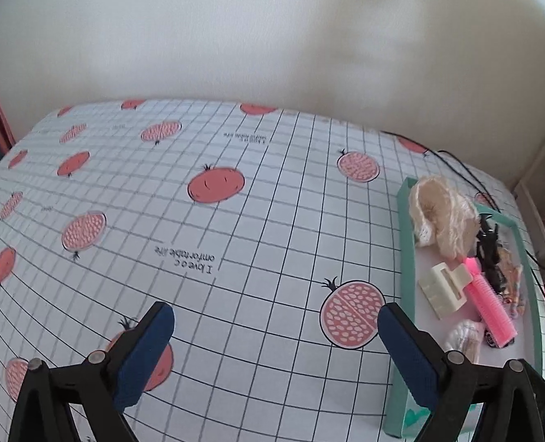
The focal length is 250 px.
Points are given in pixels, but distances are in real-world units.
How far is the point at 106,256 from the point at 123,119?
325 mm

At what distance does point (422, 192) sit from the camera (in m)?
0.237

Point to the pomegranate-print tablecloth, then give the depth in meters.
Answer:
[177,231], 0.258 meters

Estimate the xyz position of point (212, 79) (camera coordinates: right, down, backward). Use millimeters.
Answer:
(-132, -312, -479)

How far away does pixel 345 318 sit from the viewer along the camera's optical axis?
209mm

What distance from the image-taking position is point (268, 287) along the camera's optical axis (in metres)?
0.225

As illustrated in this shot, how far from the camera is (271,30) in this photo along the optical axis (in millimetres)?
375

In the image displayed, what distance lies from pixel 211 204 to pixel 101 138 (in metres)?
0.304

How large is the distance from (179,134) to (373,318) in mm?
378

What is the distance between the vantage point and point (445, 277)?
21.3cm

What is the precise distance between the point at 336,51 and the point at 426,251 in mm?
379

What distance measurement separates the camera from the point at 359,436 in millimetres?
141

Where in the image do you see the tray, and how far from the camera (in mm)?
(406, 280), 221 mm

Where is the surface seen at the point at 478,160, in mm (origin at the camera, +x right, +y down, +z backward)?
(479, -150, -427)

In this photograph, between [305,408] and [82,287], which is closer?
[305,408]

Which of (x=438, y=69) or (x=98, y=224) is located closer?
(x=98, y=224)

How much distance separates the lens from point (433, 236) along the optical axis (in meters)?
0.234

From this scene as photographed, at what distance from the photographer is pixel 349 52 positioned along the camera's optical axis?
373mm

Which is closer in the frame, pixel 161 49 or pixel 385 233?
pixel 385 233
